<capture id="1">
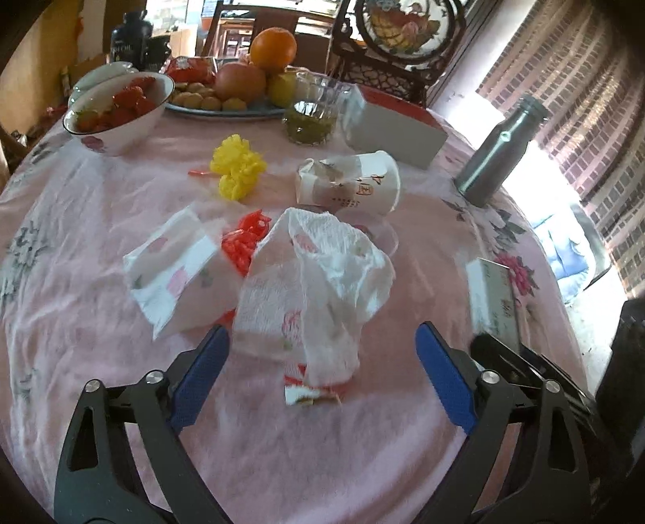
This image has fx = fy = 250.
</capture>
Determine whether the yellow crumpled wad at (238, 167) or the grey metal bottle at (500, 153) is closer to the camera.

yellow crumpled wad

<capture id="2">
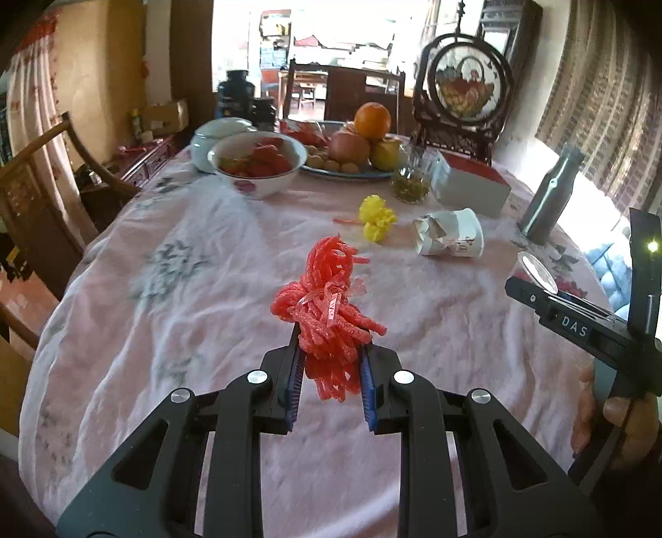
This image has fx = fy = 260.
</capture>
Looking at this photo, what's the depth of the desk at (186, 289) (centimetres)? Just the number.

23.9

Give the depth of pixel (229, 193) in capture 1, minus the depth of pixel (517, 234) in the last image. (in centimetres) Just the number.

-19.0

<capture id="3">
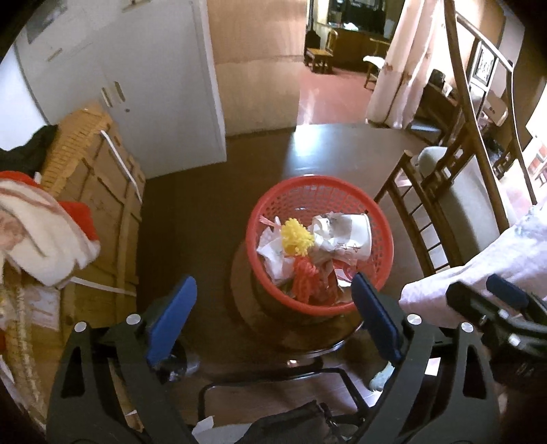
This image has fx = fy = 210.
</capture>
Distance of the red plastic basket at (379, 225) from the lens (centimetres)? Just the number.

29.1

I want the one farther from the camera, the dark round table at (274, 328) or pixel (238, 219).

pixel (238, 219)

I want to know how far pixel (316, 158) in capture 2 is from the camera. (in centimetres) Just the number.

42.9

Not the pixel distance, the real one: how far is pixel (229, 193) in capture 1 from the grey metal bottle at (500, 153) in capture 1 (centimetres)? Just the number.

37.4

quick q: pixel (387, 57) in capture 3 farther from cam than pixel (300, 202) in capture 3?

Yes

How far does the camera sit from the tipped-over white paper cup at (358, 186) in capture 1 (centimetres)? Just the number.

19.1

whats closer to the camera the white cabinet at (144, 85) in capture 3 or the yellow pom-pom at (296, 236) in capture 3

yellow pom-pom

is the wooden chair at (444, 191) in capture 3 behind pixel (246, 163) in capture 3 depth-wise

No

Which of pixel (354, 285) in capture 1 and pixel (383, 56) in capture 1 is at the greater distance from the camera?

pixel (383, 56) in capture 1

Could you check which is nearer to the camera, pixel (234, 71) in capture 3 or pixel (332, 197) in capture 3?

pixel (332, 197) in capture 3

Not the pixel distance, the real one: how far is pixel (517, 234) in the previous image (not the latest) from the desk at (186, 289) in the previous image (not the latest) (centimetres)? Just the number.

54.0

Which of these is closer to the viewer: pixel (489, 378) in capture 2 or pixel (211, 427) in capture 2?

pixel (211, 427) in capture 2

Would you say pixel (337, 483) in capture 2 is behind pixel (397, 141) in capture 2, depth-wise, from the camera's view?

No

